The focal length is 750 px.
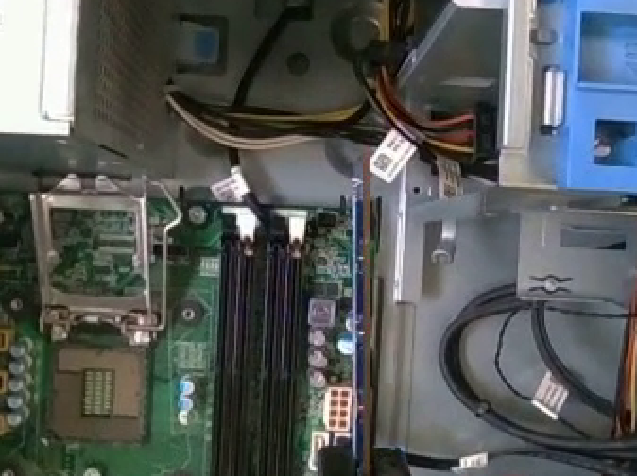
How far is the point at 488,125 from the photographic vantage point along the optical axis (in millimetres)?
306

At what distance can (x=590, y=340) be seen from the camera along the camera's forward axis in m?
0.34

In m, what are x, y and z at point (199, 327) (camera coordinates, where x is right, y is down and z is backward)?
(-0.052, 0.039, -0.327)

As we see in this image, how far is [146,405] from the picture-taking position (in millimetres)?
326

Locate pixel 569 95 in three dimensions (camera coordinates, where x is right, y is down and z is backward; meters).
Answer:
(0.060, -0.034, -0.178)

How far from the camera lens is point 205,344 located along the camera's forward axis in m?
0.33

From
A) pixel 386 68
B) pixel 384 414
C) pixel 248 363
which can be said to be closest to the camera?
pixel 386 68

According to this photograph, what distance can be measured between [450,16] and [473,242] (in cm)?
16.6

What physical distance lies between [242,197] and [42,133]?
0.480 feet

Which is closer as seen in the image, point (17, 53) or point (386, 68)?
point (17, 53)

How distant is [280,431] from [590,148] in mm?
197

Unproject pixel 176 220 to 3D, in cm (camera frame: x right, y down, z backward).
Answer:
(-5.9, -0.7, -30.9)

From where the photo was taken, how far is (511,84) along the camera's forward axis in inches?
7.12

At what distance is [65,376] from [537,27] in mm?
241

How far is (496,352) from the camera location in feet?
1.14

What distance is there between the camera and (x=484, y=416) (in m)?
0.33

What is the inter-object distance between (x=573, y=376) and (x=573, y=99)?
0.17 m

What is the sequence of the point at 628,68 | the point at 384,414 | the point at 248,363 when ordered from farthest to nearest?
the point at 384,414 → the point at 248,363 → the point at 628,68

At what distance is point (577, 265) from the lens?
0.29 m

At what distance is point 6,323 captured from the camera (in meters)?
0.32

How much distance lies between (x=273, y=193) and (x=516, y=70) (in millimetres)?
172

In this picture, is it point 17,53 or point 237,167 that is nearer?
point 17,53

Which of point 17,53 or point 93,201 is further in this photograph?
point 93,201
